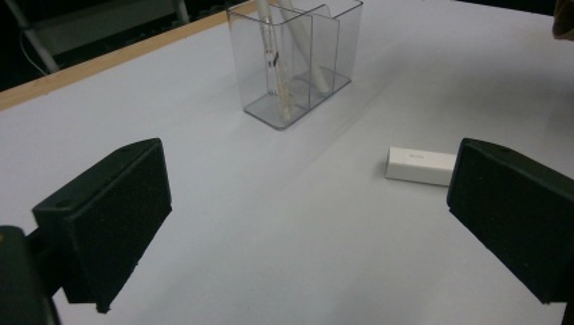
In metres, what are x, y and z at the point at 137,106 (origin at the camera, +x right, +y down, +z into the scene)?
(-0.169, -0.064, 0.329)

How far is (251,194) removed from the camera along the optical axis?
0.235 m

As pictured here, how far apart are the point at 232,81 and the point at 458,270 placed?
298 millimetres

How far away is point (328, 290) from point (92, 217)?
6.07 inches

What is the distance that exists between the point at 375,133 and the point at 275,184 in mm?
112

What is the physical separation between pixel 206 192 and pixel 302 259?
0.313 feet

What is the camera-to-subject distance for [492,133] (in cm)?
27.4

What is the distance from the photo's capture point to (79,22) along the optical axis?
1402 millimetres

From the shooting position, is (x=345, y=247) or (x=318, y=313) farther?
(x=345, y=247)

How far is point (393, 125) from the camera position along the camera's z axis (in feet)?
0.947

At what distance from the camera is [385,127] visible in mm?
286

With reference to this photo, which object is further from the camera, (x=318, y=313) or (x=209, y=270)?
(x=209, y=270)

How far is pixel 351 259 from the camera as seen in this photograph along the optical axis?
0.193m

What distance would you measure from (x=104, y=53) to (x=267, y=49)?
5.580 ft

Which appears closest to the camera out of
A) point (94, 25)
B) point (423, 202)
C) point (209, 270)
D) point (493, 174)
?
point (493, 174)

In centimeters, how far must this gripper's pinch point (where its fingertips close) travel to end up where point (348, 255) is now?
10.8

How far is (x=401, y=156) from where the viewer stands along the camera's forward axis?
23.0cm

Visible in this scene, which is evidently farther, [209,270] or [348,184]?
[348,184]

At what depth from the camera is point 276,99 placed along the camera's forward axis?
0.265 m

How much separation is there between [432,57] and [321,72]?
188mm

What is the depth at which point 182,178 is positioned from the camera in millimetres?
251

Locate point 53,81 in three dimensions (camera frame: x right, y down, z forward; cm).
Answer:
(-33.0, -11.4, 41.2)

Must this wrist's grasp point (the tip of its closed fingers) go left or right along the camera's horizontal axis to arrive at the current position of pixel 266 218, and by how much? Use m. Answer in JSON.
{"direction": "left", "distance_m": 0.025}

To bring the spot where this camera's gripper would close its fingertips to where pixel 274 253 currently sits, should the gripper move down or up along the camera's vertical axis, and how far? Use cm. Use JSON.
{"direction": "down", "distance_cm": 5.9}

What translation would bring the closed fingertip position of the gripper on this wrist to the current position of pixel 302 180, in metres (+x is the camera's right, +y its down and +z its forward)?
(0.003, 0.013, 0.131)

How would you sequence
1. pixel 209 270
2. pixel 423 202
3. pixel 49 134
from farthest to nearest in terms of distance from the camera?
pixel 49 134 → pixel 423 202 → pixel 209 270

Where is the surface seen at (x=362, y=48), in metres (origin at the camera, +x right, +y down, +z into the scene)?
(0.105, -0.160, 0.408)
